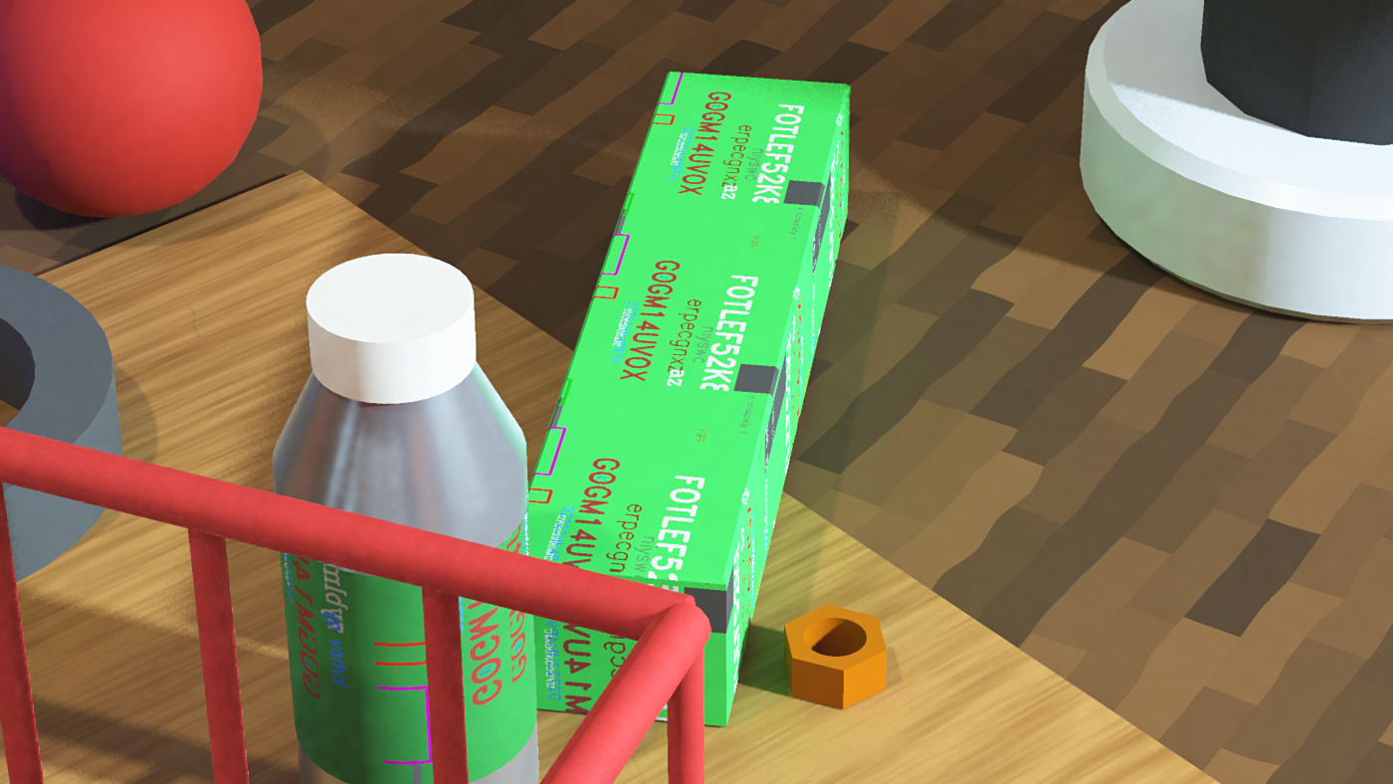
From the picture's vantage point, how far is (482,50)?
3.164 feet

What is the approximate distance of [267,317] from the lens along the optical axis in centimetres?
85.0

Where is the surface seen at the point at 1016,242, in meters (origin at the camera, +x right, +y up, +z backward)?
(0.078, 0.037, -0.881)

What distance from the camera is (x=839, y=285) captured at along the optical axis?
2.840 ft

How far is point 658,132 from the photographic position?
0.847m

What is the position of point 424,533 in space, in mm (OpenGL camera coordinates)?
(-46, -24, -612)

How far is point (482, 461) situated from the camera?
65.4 cm

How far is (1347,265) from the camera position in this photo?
0.837 meters

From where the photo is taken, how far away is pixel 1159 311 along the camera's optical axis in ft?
2.805

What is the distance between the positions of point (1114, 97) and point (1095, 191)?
2.6 cm

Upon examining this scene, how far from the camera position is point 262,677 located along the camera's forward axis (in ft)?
2.418

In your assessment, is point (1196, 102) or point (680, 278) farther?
point (1196, 102)

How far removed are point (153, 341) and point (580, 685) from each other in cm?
17.4

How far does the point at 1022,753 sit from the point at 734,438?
0.088m

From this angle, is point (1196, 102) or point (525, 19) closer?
point (1196, 102)

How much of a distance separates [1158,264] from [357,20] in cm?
24.3

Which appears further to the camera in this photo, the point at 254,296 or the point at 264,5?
the point at 264,5
